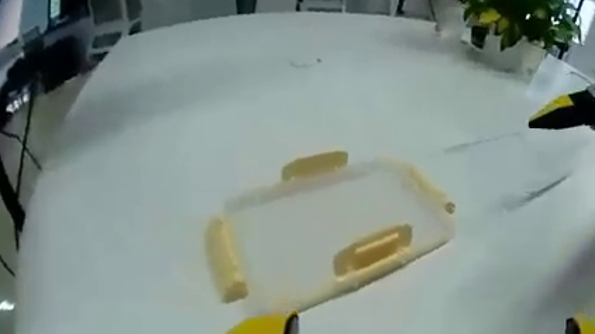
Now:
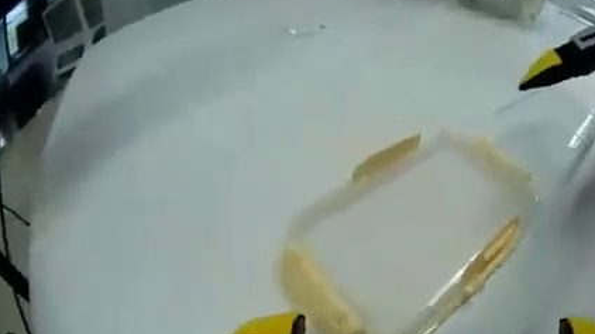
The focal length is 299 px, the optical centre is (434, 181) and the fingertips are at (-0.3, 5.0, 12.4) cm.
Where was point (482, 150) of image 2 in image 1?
[410, 176]
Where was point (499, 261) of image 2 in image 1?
[391, 266]
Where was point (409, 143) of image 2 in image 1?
[336, 157]
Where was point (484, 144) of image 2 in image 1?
[412, 171]
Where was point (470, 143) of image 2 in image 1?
[402, 169]
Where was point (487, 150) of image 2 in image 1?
[414, 176]
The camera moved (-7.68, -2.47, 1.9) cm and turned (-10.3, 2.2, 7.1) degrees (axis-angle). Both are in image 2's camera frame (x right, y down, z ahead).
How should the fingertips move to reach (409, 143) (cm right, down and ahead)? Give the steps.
In image 1: (336, 157)
Lens distortion: small
Corrected for the turn = (336, 157) rotated by (10.3, -2.2, -7.1) degrees = (314, 115)
Disparity in x = 314 - 409 = -95 px
Pixels from centre = 314 - 434 = -120 px
Depth = (focal length × move right - pixels from centre × move ahead) / disparity = (299 × (-7.68) - (-120) × 1.9) / (-95) = (-2296.32 - (-228)) / (-95) = -2068.32 / (-95) = 21.8 cm
Right of the camera = (x - centre x) × depth / focal length = (409 - 434) × 21.8 / 299 = -1.8 cm
Down from the camera = (y - centre y) × depth / focal length = (143 - 181) × 21.8 / 299 = -2.8 cm
From the fingertips = (right, down, depth) - fingertips = (-1.8, -2.8, 21.8) - (-0.3, 5.0, 12.4) = (-1.5, -7.8, 9.4) cm
Between the fingers? no
